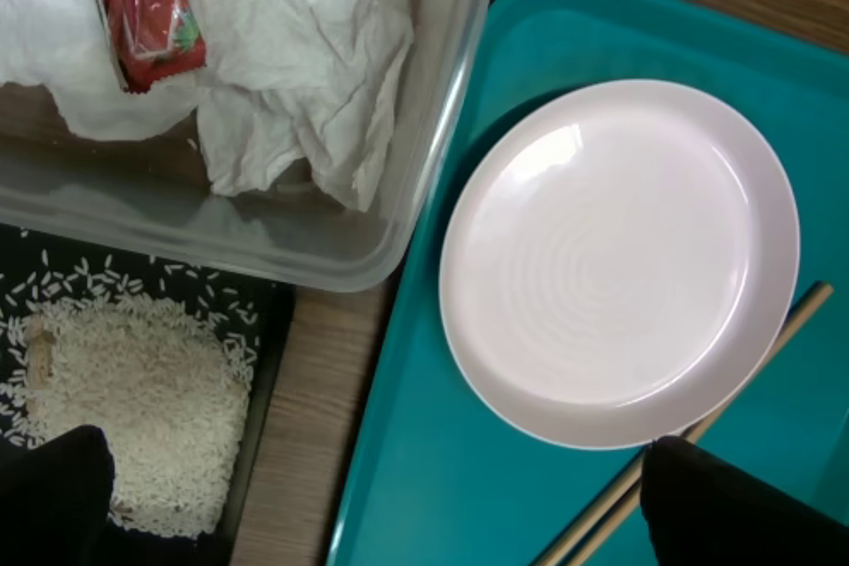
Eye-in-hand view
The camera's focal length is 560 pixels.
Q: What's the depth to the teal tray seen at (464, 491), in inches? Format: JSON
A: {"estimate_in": 12.3}
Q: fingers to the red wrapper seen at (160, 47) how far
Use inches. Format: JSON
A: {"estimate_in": 7.6}
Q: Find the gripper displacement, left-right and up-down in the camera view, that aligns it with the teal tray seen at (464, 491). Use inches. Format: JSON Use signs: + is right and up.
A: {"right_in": 1.9, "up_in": -7.2}
